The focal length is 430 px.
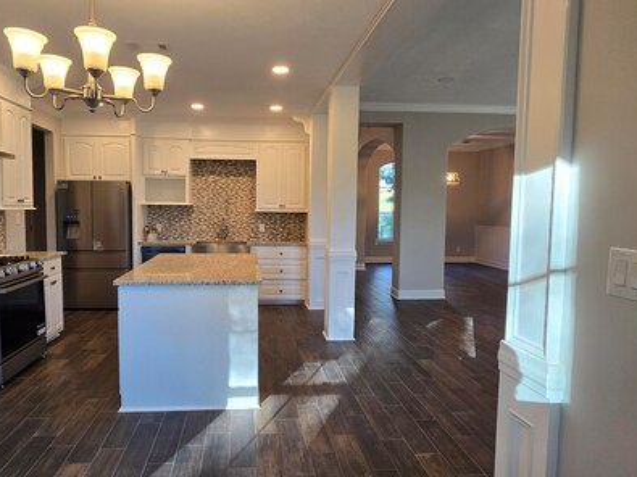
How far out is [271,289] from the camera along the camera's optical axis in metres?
5.94

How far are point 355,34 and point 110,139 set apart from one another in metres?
3.87

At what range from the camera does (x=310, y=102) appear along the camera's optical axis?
507 centimetres

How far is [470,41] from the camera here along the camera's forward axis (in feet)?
12.1

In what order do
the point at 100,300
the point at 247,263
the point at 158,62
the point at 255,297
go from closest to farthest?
the point at 158,62
the point at 255,297
the point at 247,263
the point at 100,300

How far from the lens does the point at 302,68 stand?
3826 mm

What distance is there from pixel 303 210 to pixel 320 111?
1.45 m

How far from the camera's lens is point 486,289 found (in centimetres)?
755

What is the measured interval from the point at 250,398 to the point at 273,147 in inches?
155

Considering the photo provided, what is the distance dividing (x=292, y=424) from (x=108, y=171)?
4.37 meters

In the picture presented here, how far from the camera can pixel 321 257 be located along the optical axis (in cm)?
564

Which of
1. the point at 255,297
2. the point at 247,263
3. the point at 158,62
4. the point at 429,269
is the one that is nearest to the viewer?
the point at 158,62

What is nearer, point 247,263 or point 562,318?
point 562,318

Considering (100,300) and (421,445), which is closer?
(421,445)

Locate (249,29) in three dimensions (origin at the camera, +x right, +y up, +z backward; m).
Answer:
(-0.50, 1.45, -2.95)

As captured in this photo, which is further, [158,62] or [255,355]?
[255,355]

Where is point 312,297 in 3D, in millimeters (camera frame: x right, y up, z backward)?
(-116, -784, -5742)

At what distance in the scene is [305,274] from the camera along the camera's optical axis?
5967 mm

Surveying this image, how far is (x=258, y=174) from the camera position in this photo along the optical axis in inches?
236

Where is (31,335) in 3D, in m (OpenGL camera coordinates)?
(-2.42, -0.82, -3.36)

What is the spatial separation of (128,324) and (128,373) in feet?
1.10

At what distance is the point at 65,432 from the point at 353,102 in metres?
3.64

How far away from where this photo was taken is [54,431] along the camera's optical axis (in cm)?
245
